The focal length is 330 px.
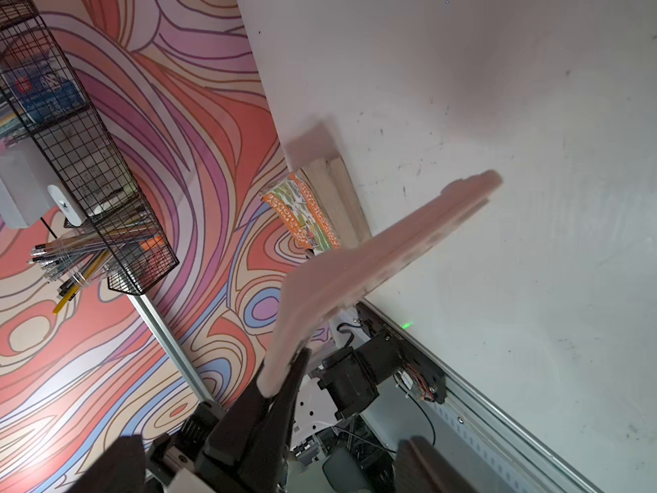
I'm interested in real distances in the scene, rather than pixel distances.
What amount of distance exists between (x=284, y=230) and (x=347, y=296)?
0.617 metres

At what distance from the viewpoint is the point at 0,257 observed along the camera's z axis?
1.593 feet

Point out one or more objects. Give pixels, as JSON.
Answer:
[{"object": "pink calculator", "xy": [357, 263]}]

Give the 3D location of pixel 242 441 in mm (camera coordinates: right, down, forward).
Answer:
(-51, 106, 184)

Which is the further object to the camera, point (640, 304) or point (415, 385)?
point (415, 385)

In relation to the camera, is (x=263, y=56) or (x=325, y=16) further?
(x=263, y=56)

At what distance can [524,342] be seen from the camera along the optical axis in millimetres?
344

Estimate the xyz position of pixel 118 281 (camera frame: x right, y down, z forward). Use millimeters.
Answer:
(-326, 51, 470)

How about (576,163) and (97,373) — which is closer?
(576,163)

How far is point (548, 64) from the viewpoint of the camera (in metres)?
0.226

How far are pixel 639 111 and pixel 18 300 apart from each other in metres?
0.794

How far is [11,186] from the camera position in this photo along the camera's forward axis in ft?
1.025

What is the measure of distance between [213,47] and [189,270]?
0.394 m

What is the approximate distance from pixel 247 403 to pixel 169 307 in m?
0.563

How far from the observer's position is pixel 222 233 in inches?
27.02

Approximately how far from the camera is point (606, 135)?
21.9 centimetres

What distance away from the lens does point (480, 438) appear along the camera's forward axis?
489 mm

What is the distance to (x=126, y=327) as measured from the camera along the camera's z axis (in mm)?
635
